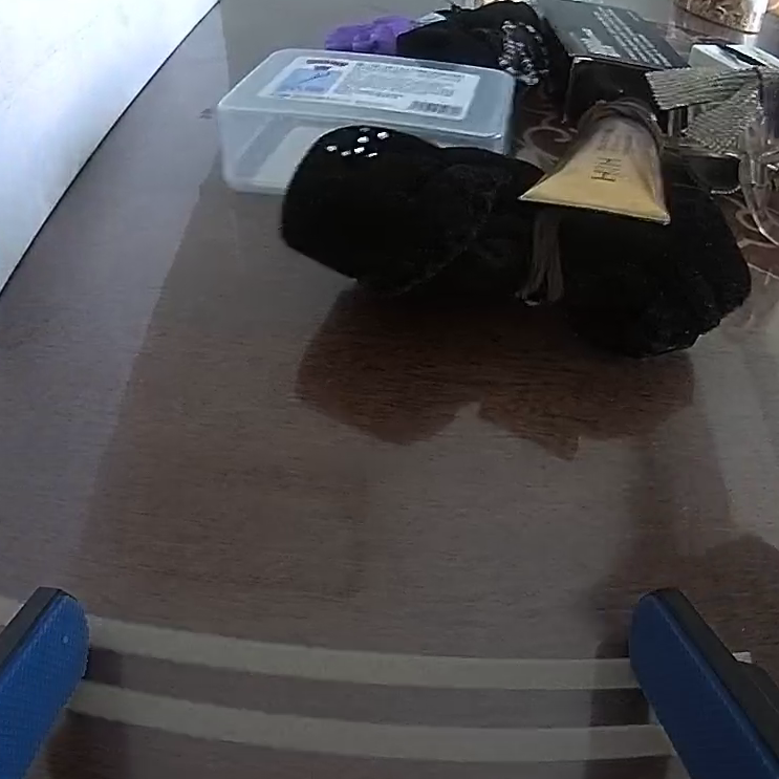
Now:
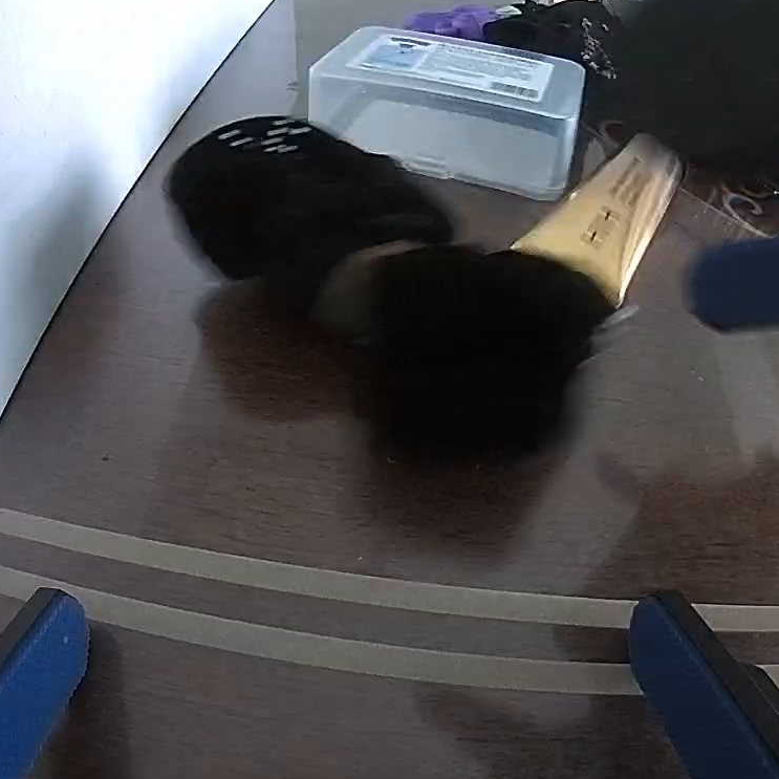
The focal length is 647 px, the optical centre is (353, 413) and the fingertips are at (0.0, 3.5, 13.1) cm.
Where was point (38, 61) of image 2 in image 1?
out of view
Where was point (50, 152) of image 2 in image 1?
out of view
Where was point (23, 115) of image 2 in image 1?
out of view
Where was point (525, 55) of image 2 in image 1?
[448, 67]
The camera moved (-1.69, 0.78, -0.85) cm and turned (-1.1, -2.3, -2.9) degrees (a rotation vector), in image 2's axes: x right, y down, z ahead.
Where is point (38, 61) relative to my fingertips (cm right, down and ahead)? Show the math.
In image 1: out of view, so can't triangulate
Depth by eye: about 13.4 cm
Right of the camera: about -8.1 cm
Down from the camera: about -9.1 cm
From the fingertips = (right, down, depth) - fingertips = (-8.1, -9.1, 13.4) - (0.0, 3.5, 13.1) = (-8.1, -12.6, 0.3) cm
Between the fingers? no
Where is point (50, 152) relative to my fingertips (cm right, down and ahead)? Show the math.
In image 1: out of view, so can't triangulate
Depth by eye: about 15.1 cm
Right of the camera: about -8.2 cm
Down from the camera: about -7.1 cm
From the fingertips = (right, down, depth) - fingertips = (-8.2, -7.1, 15.1) - (0.0, 3.5, 13.1) = (-8.2, -10.6, 2.0) cm
Between the fingers? no
